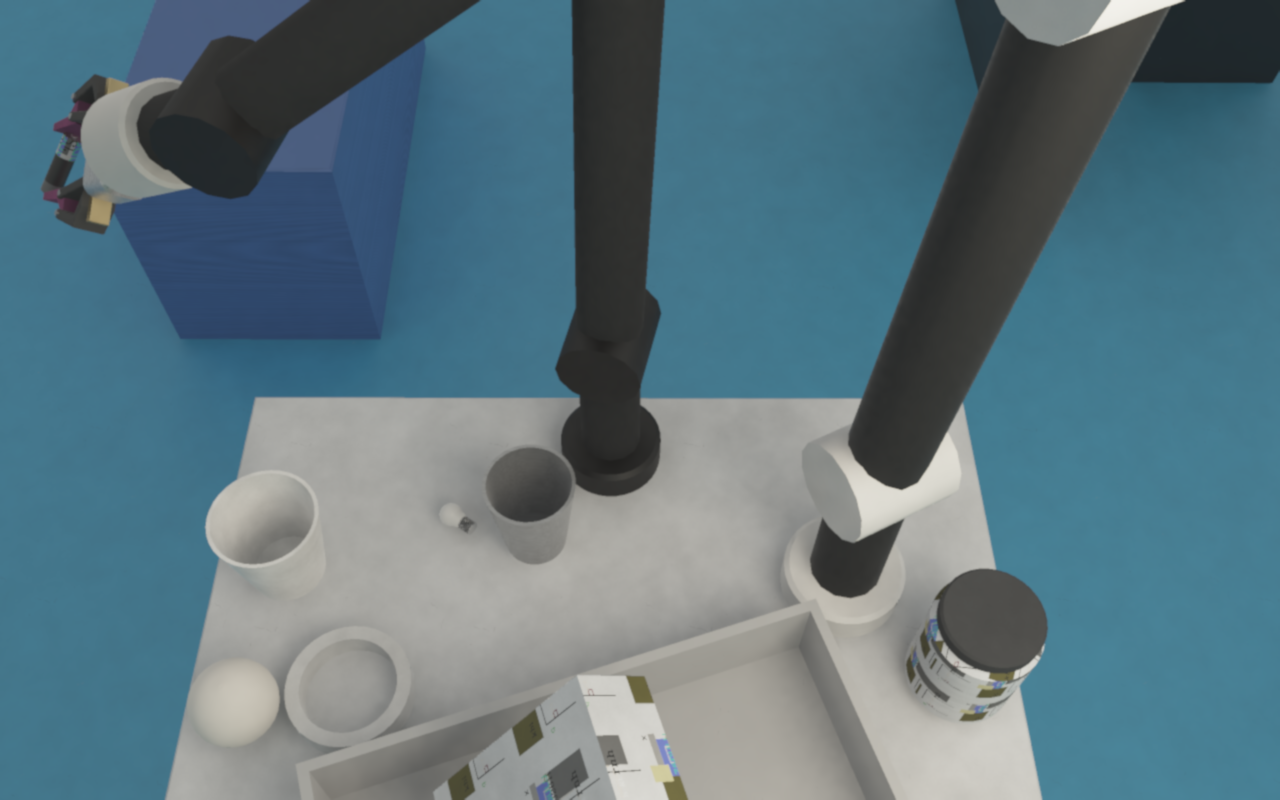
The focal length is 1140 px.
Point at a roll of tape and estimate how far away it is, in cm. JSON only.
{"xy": [327, 652], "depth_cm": 91.6}
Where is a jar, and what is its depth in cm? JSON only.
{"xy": [976, 645], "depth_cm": 81.6}
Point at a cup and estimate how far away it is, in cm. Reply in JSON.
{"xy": [530, 498], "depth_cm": 98.8}
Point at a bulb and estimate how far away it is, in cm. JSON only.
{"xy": [457, 518], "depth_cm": 98.4}
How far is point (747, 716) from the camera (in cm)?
90.2
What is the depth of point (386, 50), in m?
0.64
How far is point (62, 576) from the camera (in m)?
1.86
